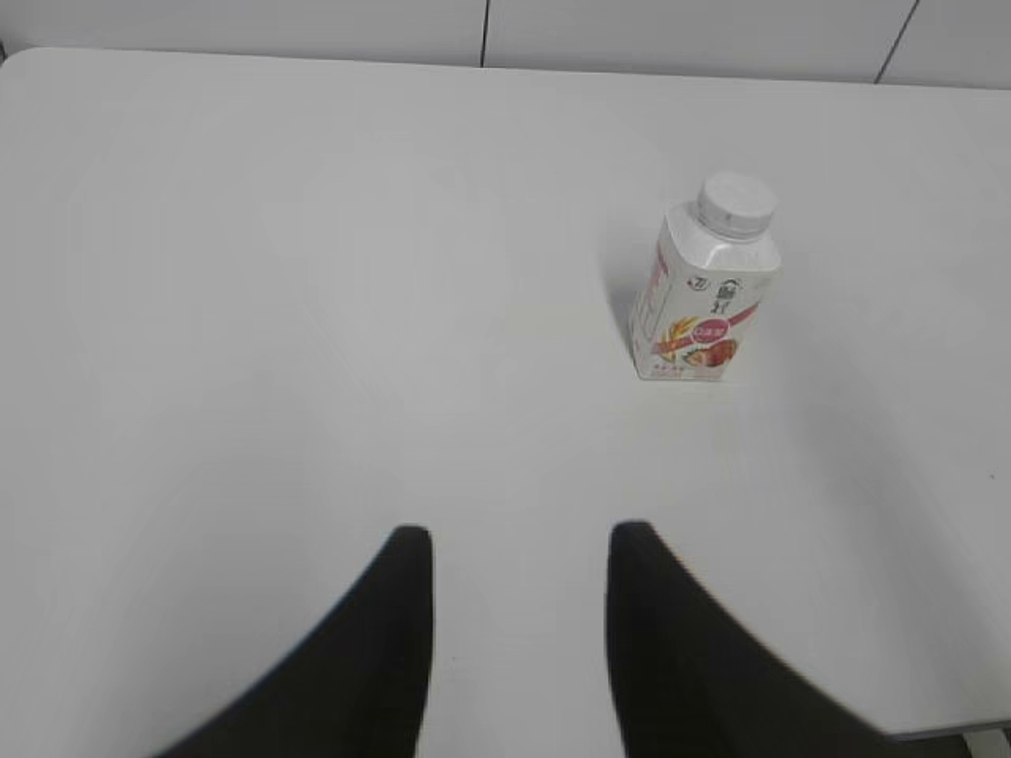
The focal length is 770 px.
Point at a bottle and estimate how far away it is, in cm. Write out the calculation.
Position in the image: (706, 291)
Edge pixels: (673, 380), (745, 176)
Size in pixels = sqrt((745 - 673)^2 + (380 - 176)^2) = 216 px
Real size: about 10.4 cm
Distance = focal length * real size / size in pixels = 770 * 10.4 / 216 = 37.1 cm
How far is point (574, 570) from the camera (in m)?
0.314
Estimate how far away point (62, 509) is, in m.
0.313
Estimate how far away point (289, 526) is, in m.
0.317
